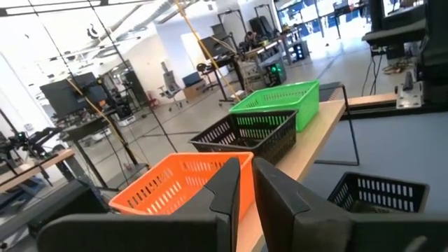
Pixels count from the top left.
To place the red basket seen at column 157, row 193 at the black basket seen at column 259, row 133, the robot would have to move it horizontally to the right in the image.
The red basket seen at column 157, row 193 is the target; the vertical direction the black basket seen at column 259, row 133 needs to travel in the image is down.
